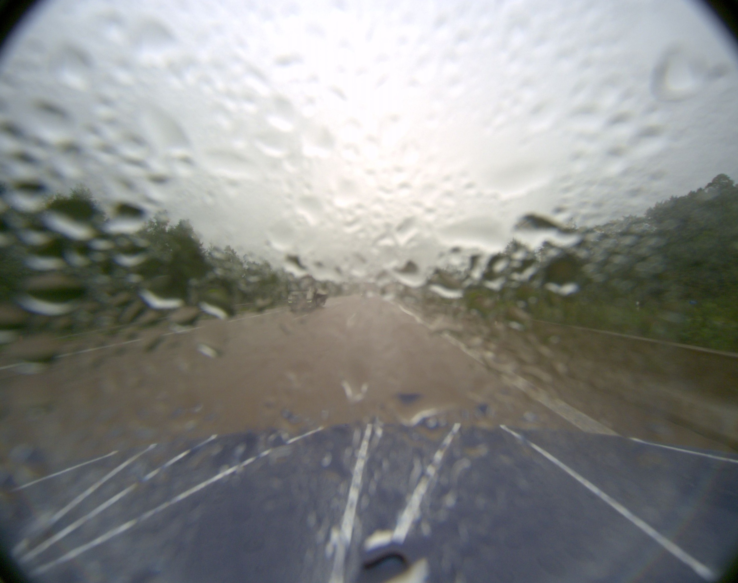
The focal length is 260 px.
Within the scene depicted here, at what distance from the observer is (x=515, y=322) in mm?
6921

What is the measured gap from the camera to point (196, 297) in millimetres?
39264

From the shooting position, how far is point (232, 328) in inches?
523

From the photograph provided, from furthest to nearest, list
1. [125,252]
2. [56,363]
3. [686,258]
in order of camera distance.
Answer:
[686,258] > [125,252] > [56,363]

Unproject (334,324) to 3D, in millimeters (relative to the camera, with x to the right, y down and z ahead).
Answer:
(-1921, 1559, 13672)

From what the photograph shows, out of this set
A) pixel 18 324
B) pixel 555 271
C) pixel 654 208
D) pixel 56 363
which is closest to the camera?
pixel 56 363

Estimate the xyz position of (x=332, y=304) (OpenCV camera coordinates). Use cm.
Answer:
(-476, 123, 3266)

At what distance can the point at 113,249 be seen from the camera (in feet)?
91.3

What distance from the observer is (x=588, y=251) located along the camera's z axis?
213ft

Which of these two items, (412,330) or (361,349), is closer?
(361,349)

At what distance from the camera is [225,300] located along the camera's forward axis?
43.7 meters

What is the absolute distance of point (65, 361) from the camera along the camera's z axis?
23.7 feet

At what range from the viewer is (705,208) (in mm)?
40133

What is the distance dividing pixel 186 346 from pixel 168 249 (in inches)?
1469

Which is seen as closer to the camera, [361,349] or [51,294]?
[361,349]

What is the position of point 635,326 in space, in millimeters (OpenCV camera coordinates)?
(4925, 594, 4822)

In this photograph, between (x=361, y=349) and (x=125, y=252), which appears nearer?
(x=361, y=349)

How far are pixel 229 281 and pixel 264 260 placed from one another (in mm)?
17107

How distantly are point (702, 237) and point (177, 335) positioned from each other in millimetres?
59391

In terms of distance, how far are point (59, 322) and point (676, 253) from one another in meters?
76.8

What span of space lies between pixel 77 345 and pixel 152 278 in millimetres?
24175

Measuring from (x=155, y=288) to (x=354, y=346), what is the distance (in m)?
36.2

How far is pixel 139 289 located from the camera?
3105 centimetres
